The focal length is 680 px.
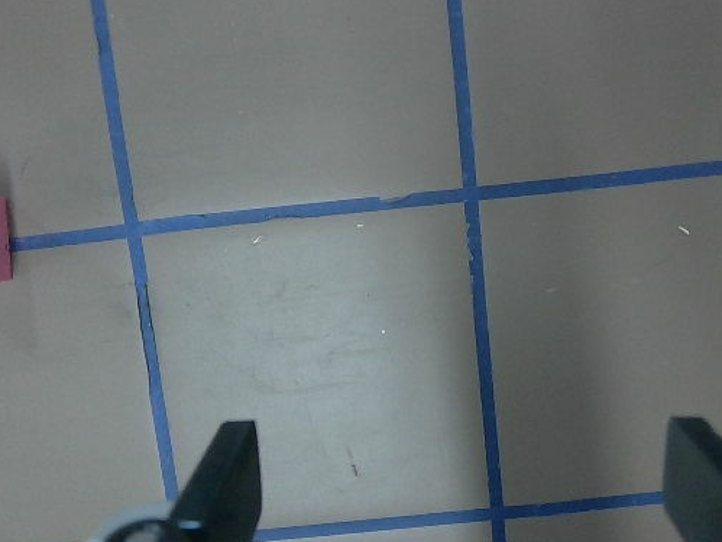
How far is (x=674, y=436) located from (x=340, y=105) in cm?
37.3

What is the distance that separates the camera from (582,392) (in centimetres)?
48.1

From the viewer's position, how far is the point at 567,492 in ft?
1.615

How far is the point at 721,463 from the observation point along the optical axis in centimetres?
11.6

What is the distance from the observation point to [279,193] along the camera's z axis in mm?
479

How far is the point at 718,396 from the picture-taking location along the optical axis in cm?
47.3

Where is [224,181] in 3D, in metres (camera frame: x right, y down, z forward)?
(-0.094, -0.062, 0.481)

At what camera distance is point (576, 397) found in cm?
48.2

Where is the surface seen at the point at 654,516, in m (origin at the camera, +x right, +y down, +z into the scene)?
(0.219, 0.183, 0.490)

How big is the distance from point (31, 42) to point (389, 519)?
0.422m

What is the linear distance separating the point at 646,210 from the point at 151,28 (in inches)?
14.28

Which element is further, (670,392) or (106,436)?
(106,436)

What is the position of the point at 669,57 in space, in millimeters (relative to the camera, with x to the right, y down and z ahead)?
(209, -145, 444)

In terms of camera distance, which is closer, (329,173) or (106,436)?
(329,173)

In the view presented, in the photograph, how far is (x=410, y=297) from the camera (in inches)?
18.97

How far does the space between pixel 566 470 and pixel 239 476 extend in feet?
1.361

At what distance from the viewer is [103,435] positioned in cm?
51.4

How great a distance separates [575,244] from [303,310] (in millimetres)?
199

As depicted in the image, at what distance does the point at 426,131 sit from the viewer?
46.5 centimetres

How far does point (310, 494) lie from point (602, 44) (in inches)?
15.08
